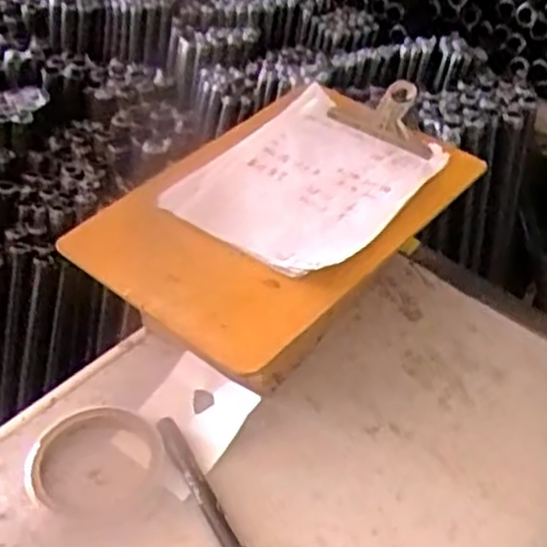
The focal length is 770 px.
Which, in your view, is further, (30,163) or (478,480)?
(30,163)

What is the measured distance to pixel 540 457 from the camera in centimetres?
55.0

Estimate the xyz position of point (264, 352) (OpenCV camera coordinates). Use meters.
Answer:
(-0.006, 0.050, 0.487)

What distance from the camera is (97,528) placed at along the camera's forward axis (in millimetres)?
518

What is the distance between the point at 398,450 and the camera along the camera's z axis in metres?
0.56

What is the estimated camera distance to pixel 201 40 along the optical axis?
96.9 centimetres

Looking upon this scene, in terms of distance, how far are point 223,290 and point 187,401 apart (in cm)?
11.7

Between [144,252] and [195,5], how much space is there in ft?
1.80

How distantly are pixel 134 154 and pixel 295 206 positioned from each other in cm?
41.6

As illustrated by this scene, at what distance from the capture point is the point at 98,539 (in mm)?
512

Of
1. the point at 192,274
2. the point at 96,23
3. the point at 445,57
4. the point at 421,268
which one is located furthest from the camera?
the point at 96,23

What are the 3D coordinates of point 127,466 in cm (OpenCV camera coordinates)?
(-10.4, 13.8, 55.0)

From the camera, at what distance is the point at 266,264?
1.744 feet

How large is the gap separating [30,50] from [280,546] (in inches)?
29.79

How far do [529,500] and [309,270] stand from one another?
0.22m

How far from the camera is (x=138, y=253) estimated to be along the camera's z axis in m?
0.54

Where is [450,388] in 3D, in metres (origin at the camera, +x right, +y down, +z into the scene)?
(0.139, 0.091, 0.596)

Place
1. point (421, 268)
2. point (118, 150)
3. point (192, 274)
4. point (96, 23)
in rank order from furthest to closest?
1. point (96, 23)
2. point (118, 150)
3. point (421, 268)
4. point (192, 274)

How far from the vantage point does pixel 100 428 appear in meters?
0.57

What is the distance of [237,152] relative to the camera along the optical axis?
0.62m

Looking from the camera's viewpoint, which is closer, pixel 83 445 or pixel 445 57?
pixel 83 445

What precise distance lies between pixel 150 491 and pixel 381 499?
16.2 cm

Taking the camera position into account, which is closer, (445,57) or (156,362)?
(156,362)
